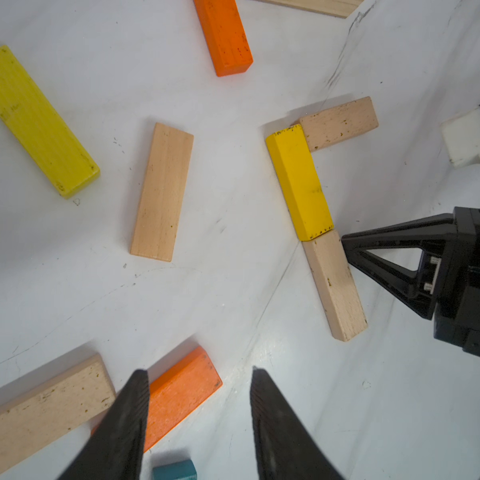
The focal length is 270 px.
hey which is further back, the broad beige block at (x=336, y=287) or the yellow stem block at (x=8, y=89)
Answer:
broad beige block
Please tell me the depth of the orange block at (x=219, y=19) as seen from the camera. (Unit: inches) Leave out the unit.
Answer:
8.3
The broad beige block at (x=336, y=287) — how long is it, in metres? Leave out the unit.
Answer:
0.088
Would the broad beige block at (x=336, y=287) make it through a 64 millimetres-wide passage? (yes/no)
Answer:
yes
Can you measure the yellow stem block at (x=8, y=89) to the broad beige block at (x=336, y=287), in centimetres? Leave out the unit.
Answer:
27.3
